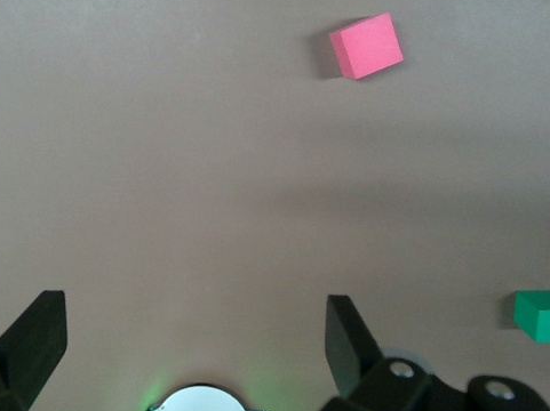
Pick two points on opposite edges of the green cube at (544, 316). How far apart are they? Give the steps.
Real span ≈ 7.1 cm
Opposite edges: (544, 290), (544, 341)
Apparent span = 341 - 290 = 51 px
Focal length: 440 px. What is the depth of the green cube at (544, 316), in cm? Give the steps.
Depth = focal length × real span / apparent span = 440 × 7.1 / 51 = 61.3 cm
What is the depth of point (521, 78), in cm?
57.5
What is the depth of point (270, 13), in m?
0.568
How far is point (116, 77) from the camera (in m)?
0.592
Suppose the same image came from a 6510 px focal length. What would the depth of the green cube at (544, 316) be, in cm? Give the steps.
Depth = focal length × real span / apparent span = 6510 × 7.1 / 51 = 906.3 cm
